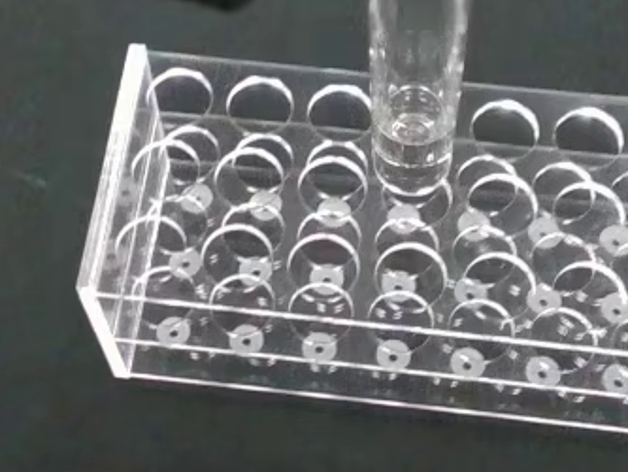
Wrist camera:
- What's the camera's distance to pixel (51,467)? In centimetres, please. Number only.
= 35.5
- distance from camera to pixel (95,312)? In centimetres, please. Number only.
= 31.5
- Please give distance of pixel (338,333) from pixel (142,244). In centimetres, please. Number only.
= 6.8
